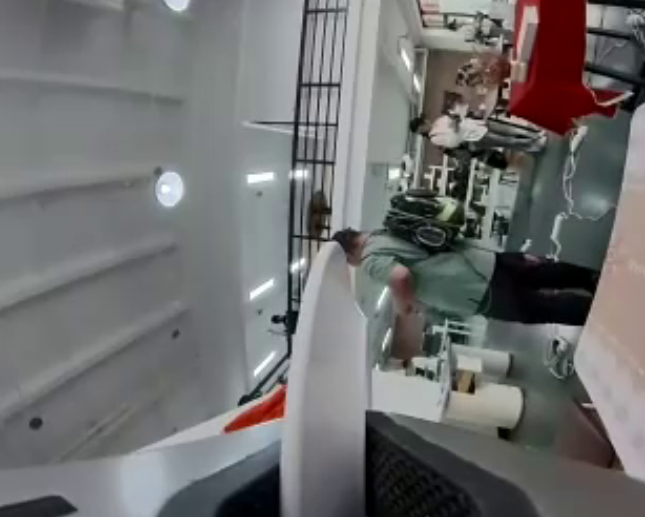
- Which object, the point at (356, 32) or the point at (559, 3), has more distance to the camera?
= point at (356, 32)
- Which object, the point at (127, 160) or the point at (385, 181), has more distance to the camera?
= point at (385, 181)
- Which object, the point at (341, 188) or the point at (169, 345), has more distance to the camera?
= point at (169, 345)
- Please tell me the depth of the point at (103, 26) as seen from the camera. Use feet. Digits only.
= 12.5
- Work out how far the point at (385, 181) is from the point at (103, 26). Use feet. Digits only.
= 18.5
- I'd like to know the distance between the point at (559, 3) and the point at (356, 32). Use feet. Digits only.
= 13.6
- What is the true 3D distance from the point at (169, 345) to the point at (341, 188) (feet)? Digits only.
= 16.3
